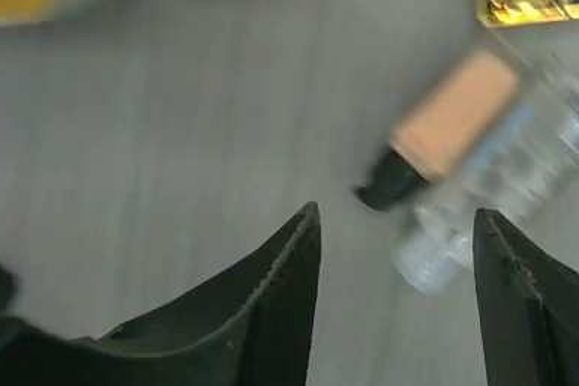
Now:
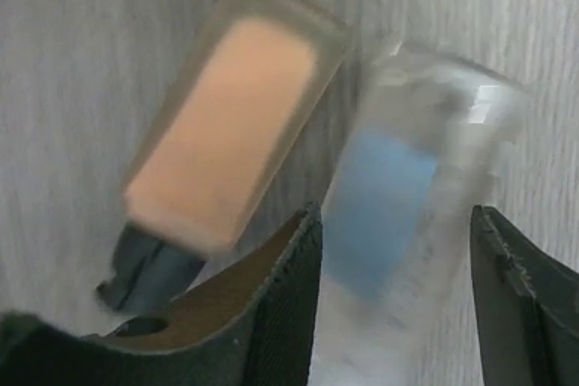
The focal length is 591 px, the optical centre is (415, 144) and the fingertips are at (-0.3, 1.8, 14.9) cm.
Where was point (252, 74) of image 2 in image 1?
[480, 81]
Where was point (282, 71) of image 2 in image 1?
[497, 83]
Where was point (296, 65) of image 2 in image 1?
[504, 82]
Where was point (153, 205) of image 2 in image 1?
[405, 140]
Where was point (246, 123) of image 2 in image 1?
[468, 106]
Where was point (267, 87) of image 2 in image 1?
[486, 90]
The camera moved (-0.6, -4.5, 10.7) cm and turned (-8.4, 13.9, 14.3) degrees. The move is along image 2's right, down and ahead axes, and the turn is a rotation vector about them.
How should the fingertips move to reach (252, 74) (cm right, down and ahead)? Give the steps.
Match in image 1: (480, 81)
Lens distortion: small
Without the rotation = (480, 81) rotated by (8.4, -13.9, -14.3) degrees = (308, -5)
Disparity in y = -5 - 74 = -79 px
Pixels from centre = -5 - 144 = -149 px
Depth = (focal length · move down - pixels from centre · move ahead) / disparity = (591 · (-4.5) - (-149) · 10.7) / (-79) = (-2659.5 - (-1594.3)) / (-79) = -1065.2 / (-79) = 13.5 cm
Right of the camera = (x - centre x) · depth / focal length = (252 - 415) · 13.5 / 591 = -3.7 cm
Down from the camera = (y - centre y) · depth / focal length = (74 - 144) · 13.5 / 591 = -1.6 cm
From the fingertips = (right, down, depth) - fingertips = (-3.7, -1.6, 13.5) - (-0.3, 1.8, 14.9) = (-3.4, -3.4, -1.4) cm
Is that point where the fingertips would close? no
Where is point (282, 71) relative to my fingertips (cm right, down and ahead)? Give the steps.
Match in image 1: (497, 83)
Lens distortion: small
Without the rotation = (497, 83) rotated by (8.4, -13.9, -14.3) degrees = (325, -7)
Disparity in y = -7 - 71 = -78 px
Pixels from centre = -7 - 144 = -151 px
Depth = (focal length · move down - pixels from centre · move ahead) / disparity = (591 · (-4.5) - (-151) · 10.7) / (-78) = (-2659.5 - (-1615.7)) / (-78) = -1043.8 / (-78) = 13.4 cm
Right of the camera = (x - centre x) · depth / focal length = (282 - 415) · 13.4 / 591 = -3.0 cm
Down from the camera = (y - centre y) · depth / focal length = (71 - 144) · 13.4 / 591 = -1.7 cm
From the fingertips = (right, down, depth) - fingertips = (-3.0, -1.7, 13.4) - (-0.3, 1.8, 14.9) = (-2.7, -3.5, -1.5) cm
Is that point where the fingertips would close? no
